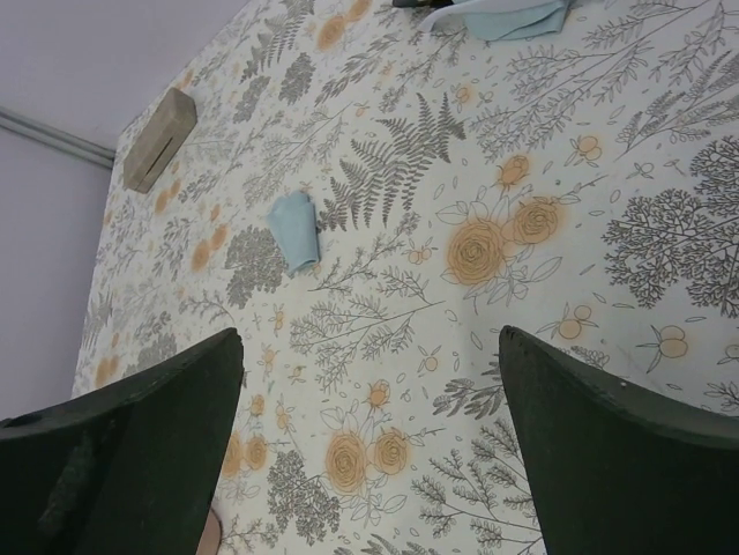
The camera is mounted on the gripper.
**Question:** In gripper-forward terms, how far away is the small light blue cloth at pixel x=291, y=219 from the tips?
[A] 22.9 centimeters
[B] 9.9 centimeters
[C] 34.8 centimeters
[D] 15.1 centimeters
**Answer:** A

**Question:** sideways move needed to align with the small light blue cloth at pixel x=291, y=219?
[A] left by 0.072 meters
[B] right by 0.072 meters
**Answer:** A

